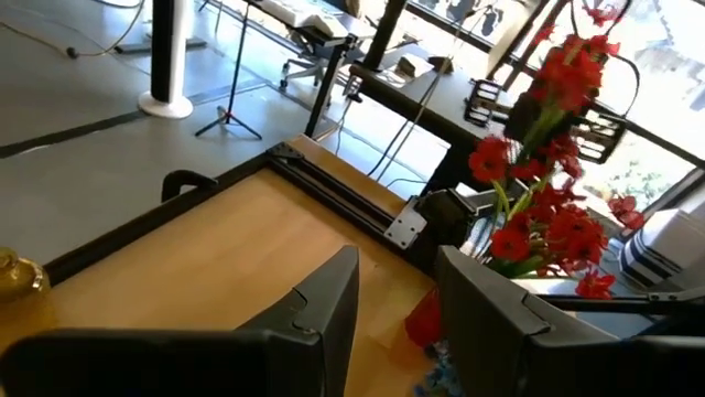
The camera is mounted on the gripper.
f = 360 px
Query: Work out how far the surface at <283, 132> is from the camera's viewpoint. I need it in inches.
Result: Depth: 96.1 in.
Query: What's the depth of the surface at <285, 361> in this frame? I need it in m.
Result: It's 0.041 m away.
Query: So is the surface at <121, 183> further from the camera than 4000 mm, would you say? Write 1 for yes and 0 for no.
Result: 0
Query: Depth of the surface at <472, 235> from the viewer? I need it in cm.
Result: Around 59.8 cm.
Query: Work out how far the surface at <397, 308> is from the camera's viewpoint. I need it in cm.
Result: That's 59.3 cm.
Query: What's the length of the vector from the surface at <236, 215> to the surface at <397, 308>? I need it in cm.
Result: My estimate is 31.1 cm.
